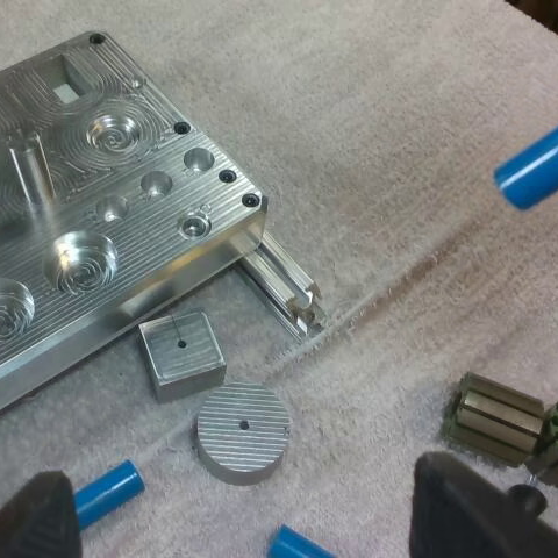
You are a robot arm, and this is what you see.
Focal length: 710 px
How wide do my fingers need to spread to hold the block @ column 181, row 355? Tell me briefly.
Looks like 4.2 cm.

